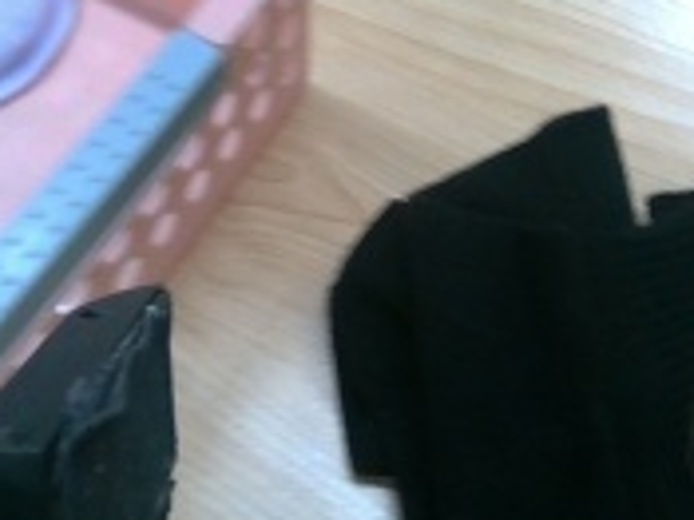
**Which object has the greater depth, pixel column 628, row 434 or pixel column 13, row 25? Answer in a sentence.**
Pixel column 13, row 25 is the farther one.

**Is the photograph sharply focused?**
No, the image is noticeably blurry and lacks fine detail.

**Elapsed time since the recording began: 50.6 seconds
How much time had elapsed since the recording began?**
50.6 seconds

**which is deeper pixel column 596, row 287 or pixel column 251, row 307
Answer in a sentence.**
Pixel column 251, row 307 sits farther back.

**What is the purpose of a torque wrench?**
A torque wrench is used to tighten a fastener to a specified torque.

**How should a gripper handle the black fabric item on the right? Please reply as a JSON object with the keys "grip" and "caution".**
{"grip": "Pinch a raised fold of the fabric gently and lift slowly.", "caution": "Avoid scraping the surface beneath or snagging the material."}

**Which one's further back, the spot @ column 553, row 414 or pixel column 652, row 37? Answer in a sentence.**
Pixel column 652, row 37 is further away.

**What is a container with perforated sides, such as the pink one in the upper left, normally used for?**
It is normally used for storing, organizing or carrying small items.

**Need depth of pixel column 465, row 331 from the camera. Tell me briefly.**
0.192 m or so.

